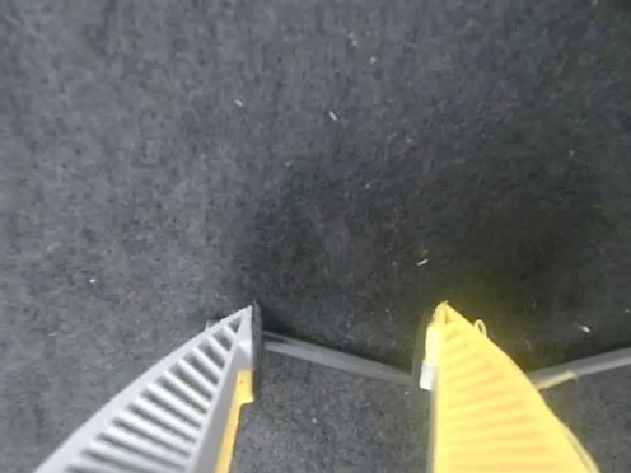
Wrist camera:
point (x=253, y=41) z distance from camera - 0.11 m.
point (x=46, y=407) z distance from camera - 0.14 m.
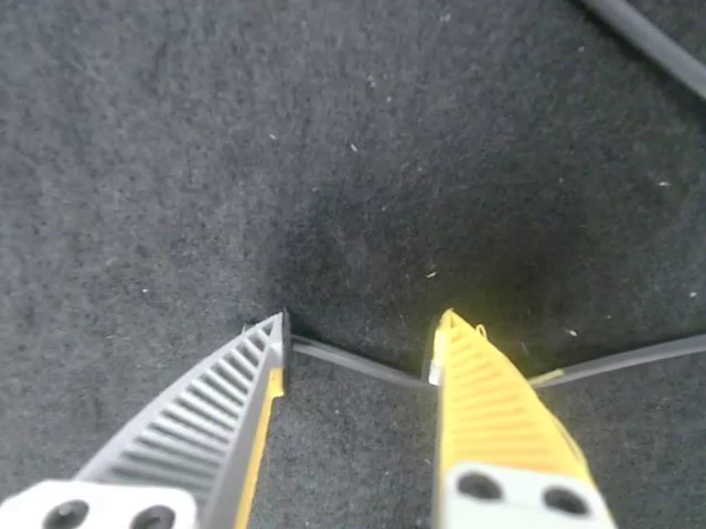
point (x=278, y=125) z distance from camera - 0.11 m.
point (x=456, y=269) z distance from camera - 0.12 m.
